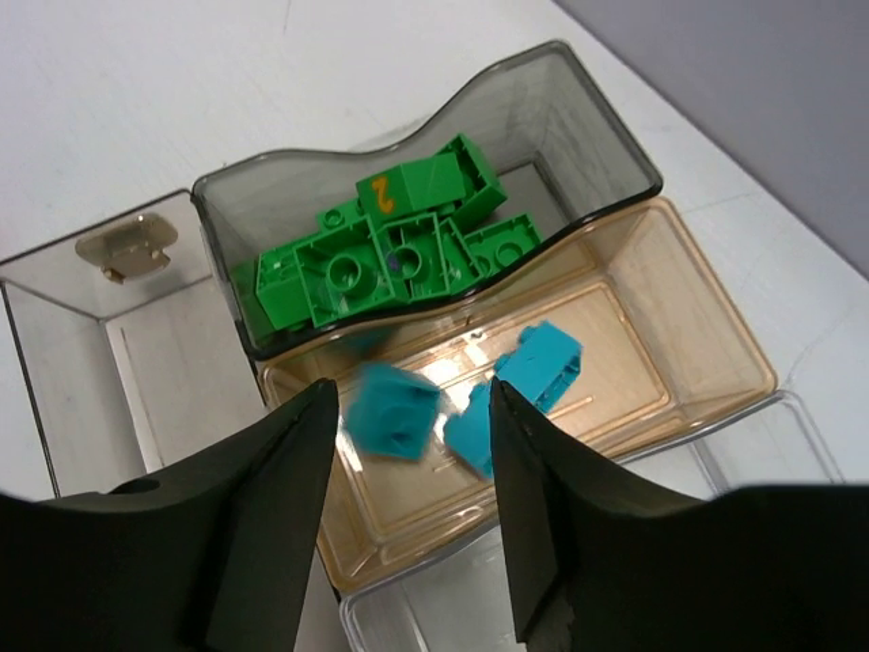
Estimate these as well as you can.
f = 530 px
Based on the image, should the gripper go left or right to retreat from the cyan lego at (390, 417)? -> right
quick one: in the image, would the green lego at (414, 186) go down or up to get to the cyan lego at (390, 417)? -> down
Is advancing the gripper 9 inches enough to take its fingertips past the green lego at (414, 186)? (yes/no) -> yes
